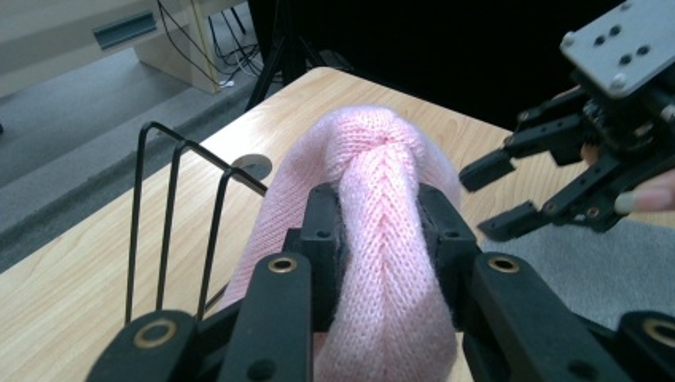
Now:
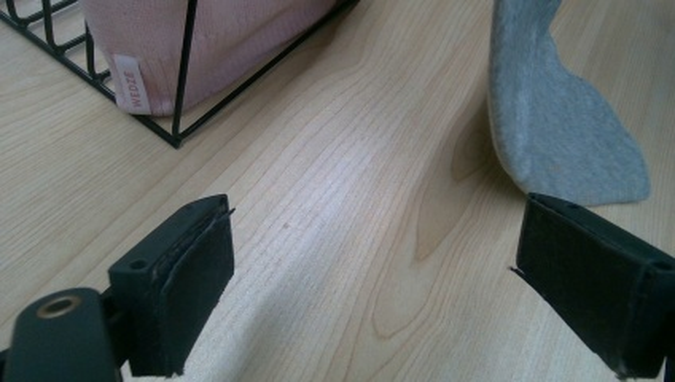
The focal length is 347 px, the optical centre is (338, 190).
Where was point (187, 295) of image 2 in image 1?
on the gripper
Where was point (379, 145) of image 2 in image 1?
out of view
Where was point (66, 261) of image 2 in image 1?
out of view
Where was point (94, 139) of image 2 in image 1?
out of view
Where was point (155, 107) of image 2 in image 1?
out of view
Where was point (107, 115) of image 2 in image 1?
out of view
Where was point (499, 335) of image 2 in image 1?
out of view
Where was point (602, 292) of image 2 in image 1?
on the gripper
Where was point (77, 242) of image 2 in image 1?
out of view
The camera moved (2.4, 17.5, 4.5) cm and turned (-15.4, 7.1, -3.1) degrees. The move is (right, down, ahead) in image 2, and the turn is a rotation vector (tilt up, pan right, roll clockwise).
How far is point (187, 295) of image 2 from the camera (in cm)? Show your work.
Match in image 1: it moves with the camera, so can't triangulate
Estimated depth ≈ 7.3 cm
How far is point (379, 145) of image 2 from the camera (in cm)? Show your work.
Match in image 1: out of view, so can't triangulate
Estimated depth ≈ 20.4 cm
